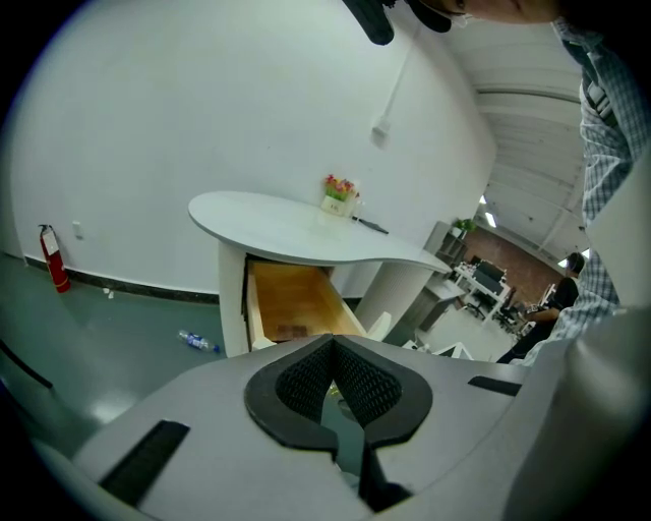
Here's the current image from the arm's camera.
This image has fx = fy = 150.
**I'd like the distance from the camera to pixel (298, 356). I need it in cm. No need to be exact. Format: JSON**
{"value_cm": 7}

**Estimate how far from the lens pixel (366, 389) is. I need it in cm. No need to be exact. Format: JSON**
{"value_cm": 6}

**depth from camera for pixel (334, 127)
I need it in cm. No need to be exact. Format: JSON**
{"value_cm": 63}

